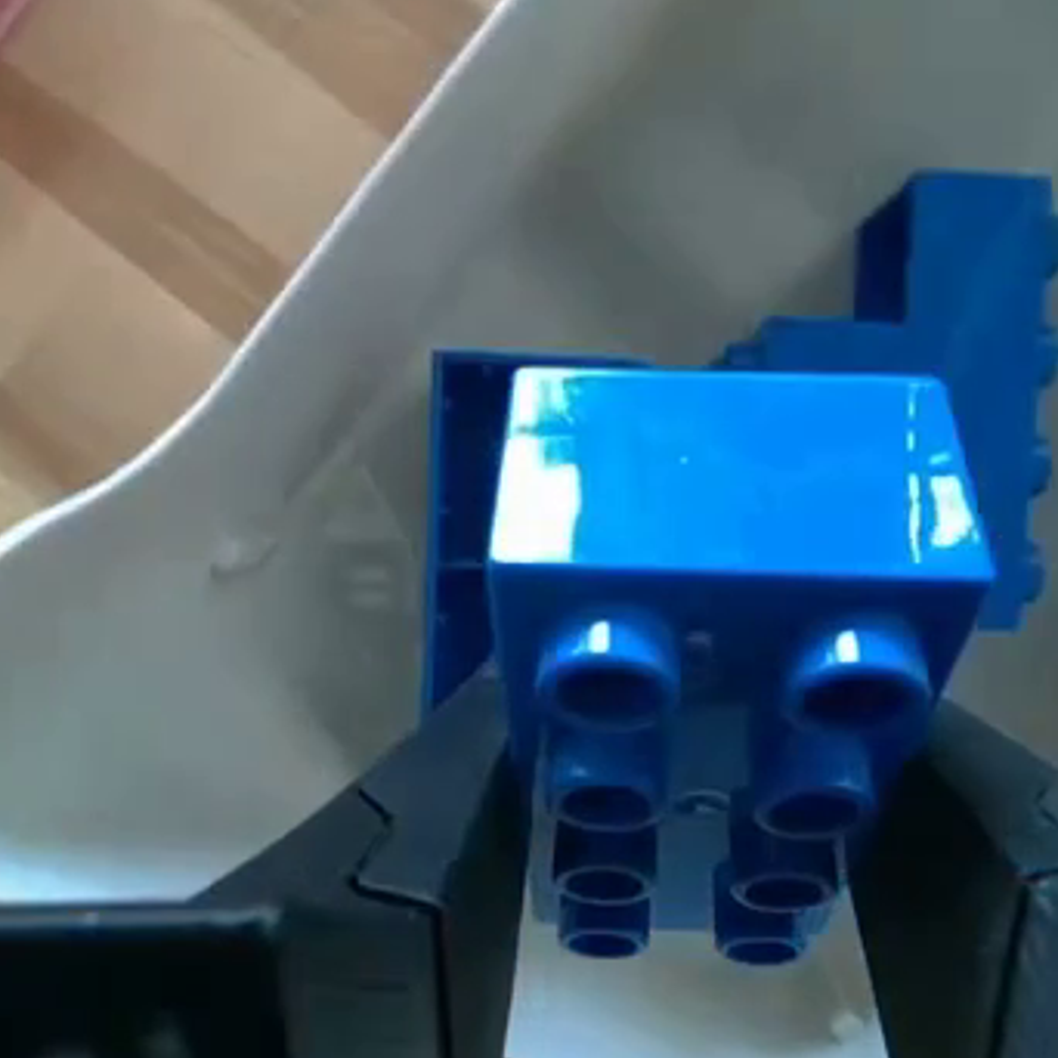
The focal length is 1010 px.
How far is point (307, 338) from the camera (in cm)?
13.1
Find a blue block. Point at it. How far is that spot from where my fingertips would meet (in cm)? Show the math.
Where the fingertips would meet: pixel (673, 700), depth ≈ 10.9 cm
Blue block: pixel (737, 558), depth ≈ 6.5 cm
Forward = object depth - fingertip depth = 6.5 - 10.9 = -4.4 cm
Right of the fingertips ≈ 0.0 cm
Down from the fingertips ≈ -1.7 cm
Straight-line distance = √(forward² + right² + down²) = √((-4.4)² + 0.0² + (-1.7)²) = 4.7 cm
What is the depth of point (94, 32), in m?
0.173
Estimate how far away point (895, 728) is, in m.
0.071
